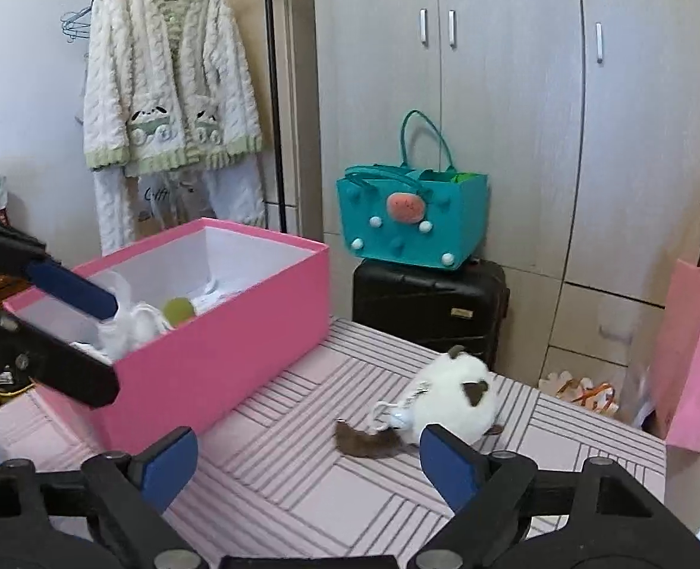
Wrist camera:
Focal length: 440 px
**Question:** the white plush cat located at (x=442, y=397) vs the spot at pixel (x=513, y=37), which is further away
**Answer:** The spot at pixel (x=513, y=37) is deeper.

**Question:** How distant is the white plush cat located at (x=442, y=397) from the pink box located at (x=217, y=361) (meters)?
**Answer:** 0.185 meters

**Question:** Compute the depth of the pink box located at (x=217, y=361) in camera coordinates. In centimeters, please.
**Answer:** It's roughly 35.6 centimeters from the lens.

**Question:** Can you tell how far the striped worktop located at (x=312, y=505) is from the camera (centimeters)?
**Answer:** 29.7 centimeters.

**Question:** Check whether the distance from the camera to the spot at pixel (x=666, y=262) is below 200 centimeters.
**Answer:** yep

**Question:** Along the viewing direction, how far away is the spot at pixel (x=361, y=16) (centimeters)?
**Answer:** Approximately 103.7 centimeters.

